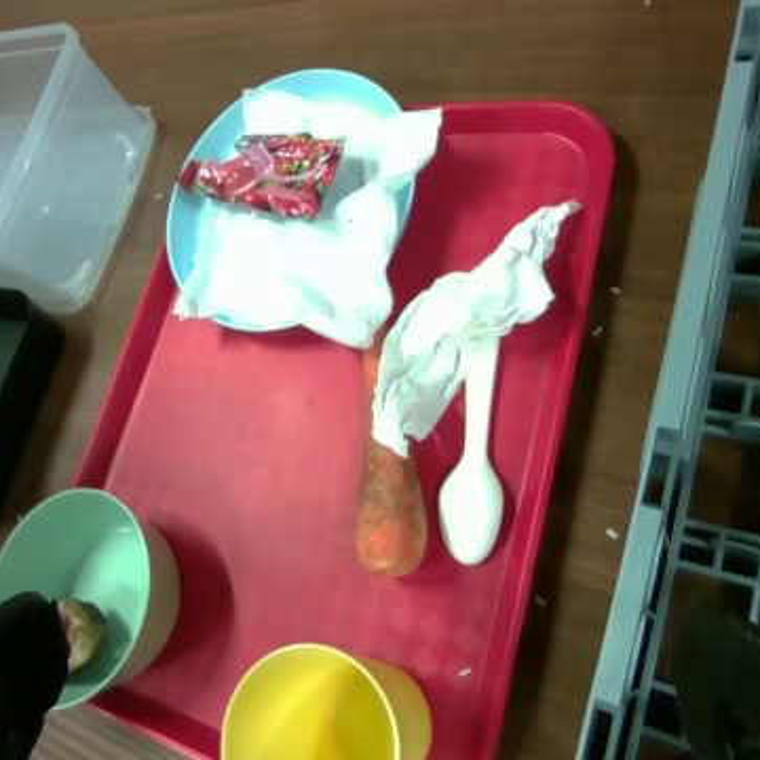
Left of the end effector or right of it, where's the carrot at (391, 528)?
right
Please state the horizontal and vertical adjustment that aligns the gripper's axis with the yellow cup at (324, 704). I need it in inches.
0.7 to the left, then 7.7 down
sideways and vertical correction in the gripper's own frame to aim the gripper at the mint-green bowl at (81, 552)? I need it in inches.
7.1 to the left, then 8.2 down
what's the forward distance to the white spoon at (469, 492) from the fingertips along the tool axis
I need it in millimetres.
225
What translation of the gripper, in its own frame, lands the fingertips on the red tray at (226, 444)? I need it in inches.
3.4 to the left, then 5.7 down, then 11.9 forward
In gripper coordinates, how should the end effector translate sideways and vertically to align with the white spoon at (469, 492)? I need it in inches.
2.1 to the right, then 5.1 down
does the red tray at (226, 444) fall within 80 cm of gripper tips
Yes.
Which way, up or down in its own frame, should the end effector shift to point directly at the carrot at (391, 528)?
down
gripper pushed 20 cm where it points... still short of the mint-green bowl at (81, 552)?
Yes.
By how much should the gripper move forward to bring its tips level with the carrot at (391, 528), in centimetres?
20.3
